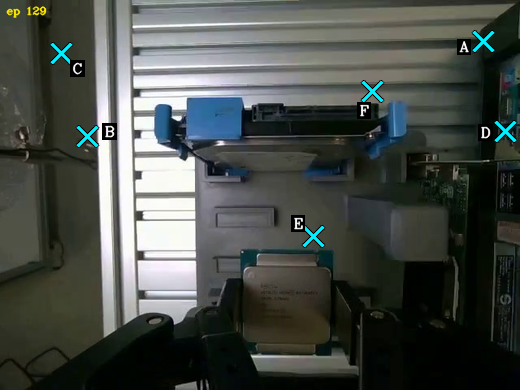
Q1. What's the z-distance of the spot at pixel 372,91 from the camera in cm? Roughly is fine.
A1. 30 centimetres

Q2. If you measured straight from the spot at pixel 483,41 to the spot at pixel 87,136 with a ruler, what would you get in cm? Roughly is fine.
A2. 116 centimetres

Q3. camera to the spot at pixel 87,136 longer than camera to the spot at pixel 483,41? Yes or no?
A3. yes

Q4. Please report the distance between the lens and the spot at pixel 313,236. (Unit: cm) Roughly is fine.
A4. 30 centimetres

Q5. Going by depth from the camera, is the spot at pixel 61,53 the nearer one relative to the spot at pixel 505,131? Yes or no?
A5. no

